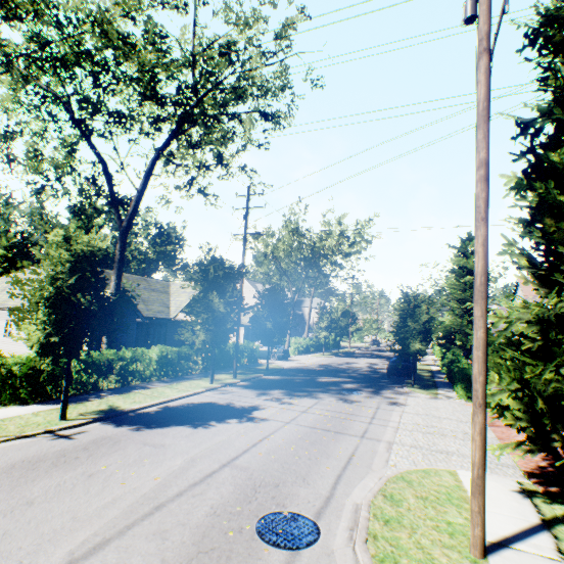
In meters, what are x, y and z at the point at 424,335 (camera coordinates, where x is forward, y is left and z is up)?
(20.02, -8.85, -3.38)

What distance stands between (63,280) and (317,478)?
9.15 metres

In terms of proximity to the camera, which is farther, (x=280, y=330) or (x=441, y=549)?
(x=280, y=330)

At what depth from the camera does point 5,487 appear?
249 inches

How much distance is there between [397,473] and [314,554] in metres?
3.76

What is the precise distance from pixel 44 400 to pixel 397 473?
1322 centimetres

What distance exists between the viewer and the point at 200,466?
779cm

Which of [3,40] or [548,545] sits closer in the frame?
[548,545]

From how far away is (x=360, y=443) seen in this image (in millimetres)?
9951

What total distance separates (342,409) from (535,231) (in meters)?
10.2

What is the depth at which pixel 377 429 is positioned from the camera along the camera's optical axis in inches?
452

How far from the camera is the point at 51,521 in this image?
5372 millimetres

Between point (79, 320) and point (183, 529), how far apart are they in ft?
24.2

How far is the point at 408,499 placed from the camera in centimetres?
663

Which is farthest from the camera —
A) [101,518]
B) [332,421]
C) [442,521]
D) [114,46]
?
[114,46]

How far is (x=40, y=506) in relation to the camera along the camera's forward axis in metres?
5.79

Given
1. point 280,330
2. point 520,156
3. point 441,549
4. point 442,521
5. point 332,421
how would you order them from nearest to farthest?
point 441,549 → point 442,521 → point 520,156 → point 332,421 → point 280,330

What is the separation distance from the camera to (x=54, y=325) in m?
10.0

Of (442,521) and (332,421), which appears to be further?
(332,421)

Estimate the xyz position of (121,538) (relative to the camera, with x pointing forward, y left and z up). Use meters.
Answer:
(5.04, 2.55, -4.10)

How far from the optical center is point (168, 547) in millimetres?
4912

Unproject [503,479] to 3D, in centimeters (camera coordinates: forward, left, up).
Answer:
(785, -551, -494)

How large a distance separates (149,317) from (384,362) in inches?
1008
